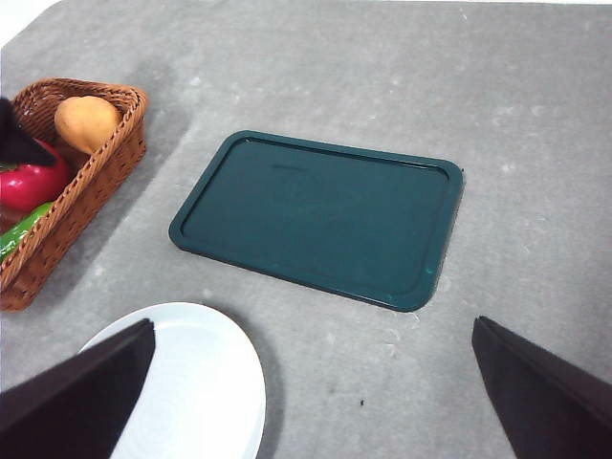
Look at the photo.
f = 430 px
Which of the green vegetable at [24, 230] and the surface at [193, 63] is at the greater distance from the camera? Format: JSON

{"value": "surface at [193, 63]"}

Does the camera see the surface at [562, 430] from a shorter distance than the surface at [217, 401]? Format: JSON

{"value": true}

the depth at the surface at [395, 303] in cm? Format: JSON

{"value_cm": 35.5}

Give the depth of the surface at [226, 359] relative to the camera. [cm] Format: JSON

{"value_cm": 35.7}

